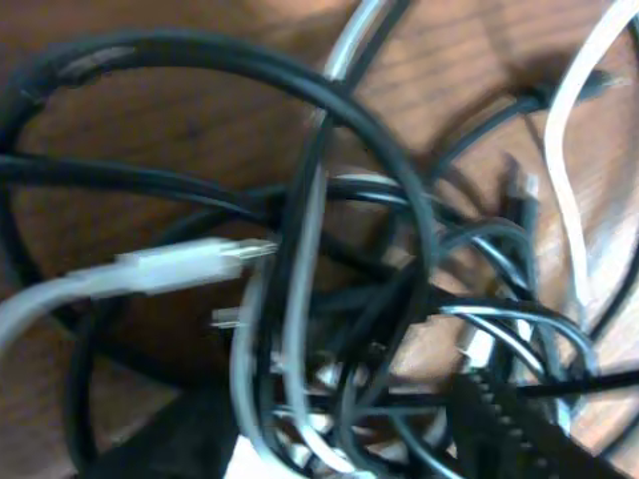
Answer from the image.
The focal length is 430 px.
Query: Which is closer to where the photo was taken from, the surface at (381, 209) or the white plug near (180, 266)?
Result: the white plug near (180, 266)
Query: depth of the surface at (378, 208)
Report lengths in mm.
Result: approx. 108mm
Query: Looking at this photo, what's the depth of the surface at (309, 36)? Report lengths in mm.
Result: approx. 98mm
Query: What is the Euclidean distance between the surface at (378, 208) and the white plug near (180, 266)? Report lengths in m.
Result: approx. 0.049m
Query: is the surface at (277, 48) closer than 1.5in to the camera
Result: no
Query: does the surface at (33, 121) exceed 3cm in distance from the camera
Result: yes
